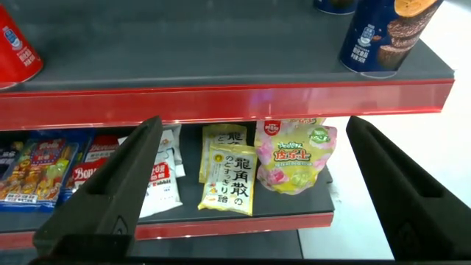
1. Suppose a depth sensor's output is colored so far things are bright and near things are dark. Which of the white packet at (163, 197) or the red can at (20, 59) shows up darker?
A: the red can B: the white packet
A
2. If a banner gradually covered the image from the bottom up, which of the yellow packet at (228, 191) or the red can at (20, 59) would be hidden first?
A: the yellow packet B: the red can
A
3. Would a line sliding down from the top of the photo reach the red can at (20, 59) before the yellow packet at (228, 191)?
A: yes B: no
A
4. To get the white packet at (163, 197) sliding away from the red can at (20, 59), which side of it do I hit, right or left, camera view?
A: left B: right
A
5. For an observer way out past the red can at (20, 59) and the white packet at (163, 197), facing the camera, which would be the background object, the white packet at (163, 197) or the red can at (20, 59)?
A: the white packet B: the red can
B
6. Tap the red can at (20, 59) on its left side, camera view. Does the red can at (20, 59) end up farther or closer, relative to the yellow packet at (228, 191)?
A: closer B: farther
A
